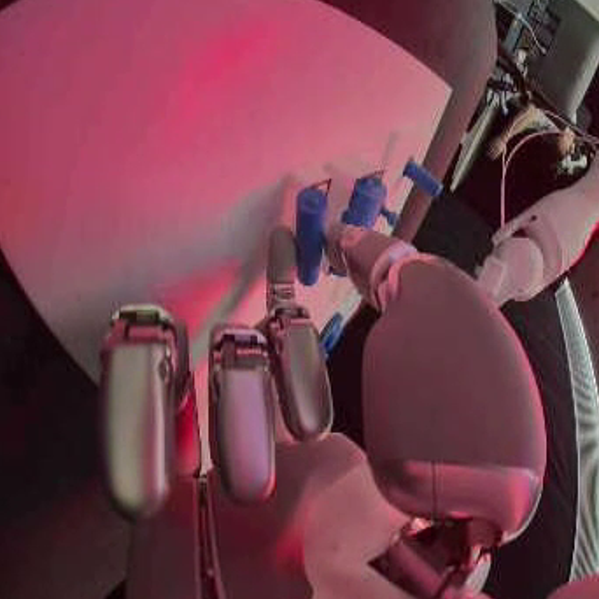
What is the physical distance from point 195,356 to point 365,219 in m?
0.119

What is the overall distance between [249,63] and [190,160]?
0.103 ft

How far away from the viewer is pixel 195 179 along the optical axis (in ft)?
0.240

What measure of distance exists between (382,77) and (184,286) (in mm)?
143

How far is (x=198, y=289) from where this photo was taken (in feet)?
0.340

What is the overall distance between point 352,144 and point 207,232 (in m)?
0.099

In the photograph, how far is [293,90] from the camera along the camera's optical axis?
0.080 m

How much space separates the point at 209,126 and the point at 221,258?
4.9 centimetres

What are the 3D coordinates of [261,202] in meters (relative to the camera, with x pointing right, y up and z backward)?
(-0.018, 0.036, -0.105)

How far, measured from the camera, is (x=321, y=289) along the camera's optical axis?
235 millimetres

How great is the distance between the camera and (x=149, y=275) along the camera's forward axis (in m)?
0.078

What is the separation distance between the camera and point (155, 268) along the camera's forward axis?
0.079 m

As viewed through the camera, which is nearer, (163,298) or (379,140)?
(163,298)

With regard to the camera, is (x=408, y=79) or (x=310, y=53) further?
(x=408, y=79)

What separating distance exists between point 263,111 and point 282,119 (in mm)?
11

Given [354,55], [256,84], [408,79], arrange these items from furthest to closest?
[408,79] > [354,55] > [256,84]

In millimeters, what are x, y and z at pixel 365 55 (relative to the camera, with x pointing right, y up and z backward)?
(31, 100, -93)

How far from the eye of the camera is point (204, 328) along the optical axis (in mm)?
121

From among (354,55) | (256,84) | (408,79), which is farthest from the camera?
(408,79)

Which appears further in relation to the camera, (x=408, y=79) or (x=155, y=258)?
(x=408, y=79)

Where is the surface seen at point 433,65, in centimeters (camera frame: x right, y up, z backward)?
(11.5, 17.1, -15.1)

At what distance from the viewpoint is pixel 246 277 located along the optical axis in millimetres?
127

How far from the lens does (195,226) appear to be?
0.084 metres
